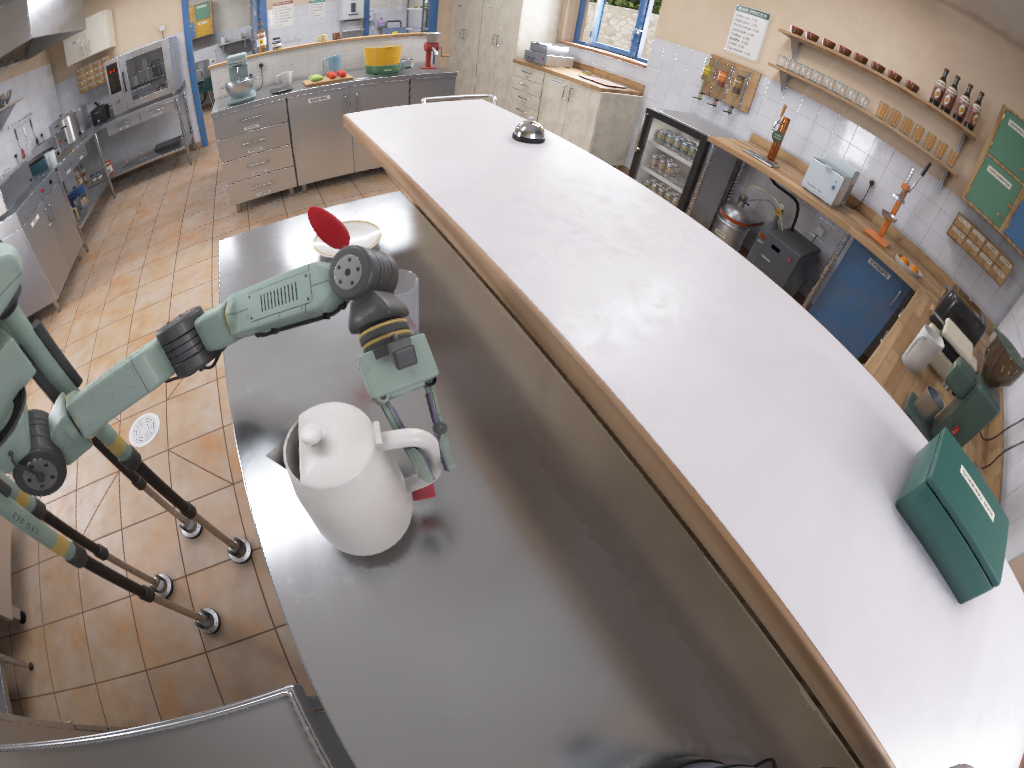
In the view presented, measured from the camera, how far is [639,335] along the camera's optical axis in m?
0.503

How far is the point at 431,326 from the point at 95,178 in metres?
5.348

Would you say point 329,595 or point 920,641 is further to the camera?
point 329,595

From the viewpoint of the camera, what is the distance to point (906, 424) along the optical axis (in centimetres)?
47.2

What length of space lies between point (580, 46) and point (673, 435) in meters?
4.665

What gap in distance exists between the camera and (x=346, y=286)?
464 millimetres

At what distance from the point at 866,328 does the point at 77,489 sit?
4255 mm

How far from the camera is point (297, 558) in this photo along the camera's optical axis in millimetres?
527

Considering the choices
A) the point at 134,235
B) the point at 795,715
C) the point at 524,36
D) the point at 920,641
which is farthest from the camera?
the point at 524,36

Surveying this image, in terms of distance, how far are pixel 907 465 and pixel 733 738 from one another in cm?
47.0

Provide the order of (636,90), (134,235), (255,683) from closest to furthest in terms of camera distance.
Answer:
(255,683), (134,235), (636,90)

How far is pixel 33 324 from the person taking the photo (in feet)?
1.331

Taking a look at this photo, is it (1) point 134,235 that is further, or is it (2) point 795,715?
(1) point 134,235

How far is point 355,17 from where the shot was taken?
3534 mm

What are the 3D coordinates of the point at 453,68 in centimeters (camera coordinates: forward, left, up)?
(467.5, 80.0, 431.4)

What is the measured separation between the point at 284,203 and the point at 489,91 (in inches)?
116.39

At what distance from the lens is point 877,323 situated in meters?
1.821

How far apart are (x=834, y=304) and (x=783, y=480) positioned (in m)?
2.430

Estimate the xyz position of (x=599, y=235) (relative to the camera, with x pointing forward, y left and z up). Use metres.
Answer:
(0.651, -0.142, 0.240)

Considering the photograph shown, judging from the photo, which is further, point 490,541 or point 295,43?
point 295,43

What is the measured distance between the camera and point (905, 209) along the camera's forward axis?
1710 millimetres

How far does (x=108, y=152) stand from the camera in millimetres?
2940

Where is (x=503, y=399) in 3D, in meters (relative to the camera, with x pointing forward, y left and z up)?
(0.759, 0.015, -0.028)
